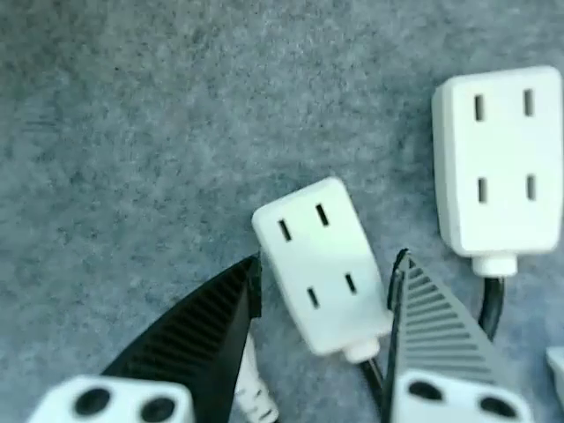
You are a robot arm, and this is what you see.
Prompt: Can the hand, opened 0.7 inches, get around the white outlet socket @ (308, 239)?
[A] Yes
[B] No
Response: B

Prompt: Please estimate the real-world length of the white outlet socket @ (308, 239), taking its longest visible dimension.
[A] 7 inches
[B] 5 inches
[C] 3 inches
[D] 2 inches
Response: D

